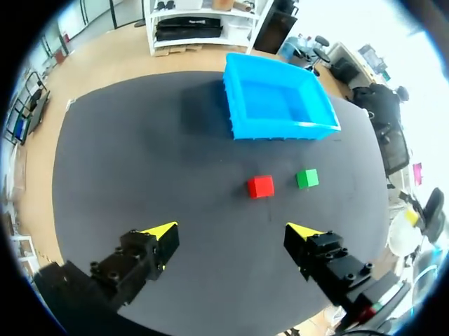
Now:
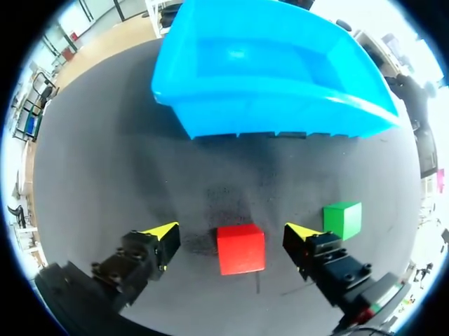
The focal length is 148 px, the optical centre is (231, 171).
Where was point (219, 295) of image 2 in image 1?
[252, 224]
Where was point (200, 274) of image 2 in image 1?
[241, 209]
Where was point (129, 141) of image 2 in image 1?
[194, 140]
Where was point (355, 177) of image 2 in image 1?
[313, 160]
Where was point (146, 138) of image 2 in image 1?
[206, 139]
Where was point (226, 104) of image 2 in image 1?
[257, 127]
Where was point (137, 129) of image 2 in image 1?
[198, 134]
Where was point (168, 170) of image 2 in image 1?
[222, 155]
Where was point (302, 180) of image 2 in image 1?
[283, 160]
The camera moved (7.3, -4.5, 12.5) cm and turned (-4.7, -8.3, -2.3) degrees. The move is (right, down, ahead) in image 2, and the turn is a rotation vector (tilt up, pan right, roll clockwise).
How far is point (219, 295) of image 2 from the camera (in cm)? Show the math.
Match in image 1: (252, 224)
Lens distortion: too large to triangulate
Estimated depth ≈ 9.8 cm
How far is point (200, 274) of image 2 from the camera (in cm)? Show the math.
Match in image 1: (241, 209)
Lens distortion: too large to triangulate
Estimated depth ≈ 10.2 cm
